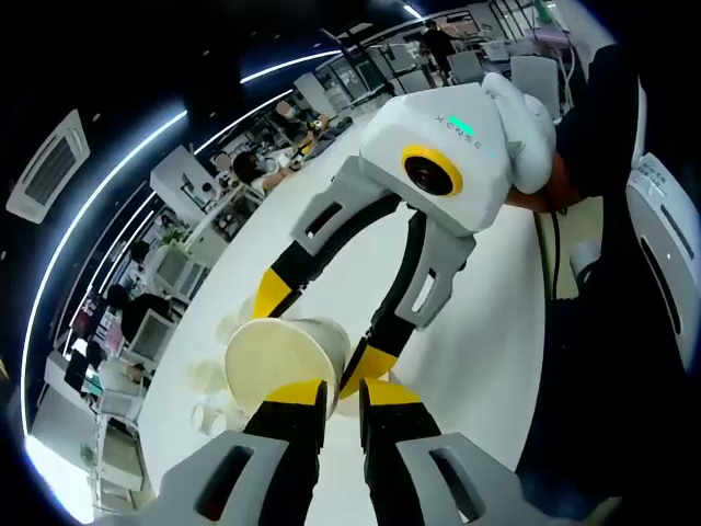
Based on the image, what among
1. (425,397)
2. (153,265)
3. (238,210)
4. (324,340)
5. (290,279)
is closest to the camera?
(324,340)

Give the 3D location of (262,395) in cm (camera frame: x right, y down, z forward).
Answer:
(-5.0, 7.0, 11.7)

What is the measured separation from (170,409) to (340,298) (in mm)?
702

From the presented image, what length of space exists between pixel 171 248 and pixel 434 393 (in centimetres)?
245.0

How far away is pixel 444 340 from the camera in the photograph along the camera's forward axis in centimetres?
26.1

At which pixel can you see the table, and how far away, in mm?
(482,318), 248 mm

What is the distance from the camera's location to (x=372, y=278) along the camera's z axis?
39.1 cm

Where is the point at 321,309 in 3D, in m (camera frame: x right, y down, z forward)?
(-0.047, 0.062, 0.413)

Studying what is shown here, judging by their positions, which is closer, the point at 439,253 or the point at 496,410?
the point at 439,253

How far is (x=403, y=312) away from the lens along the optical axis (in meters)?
0.133

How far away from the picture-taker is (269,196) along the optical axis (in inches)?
46.39

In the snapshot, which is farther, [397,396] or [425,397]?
[425,397]

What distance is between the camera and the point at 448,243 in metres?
0.125

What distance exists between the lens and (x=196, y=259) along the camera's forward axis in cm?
210.8

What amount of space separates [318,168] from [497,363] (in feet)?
3.431

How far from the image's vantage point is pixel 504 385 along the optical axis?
0.612 feet

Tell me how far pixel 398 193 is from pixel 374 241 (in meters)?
0.332

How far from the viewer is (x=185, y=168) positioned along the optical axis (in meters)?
3.315
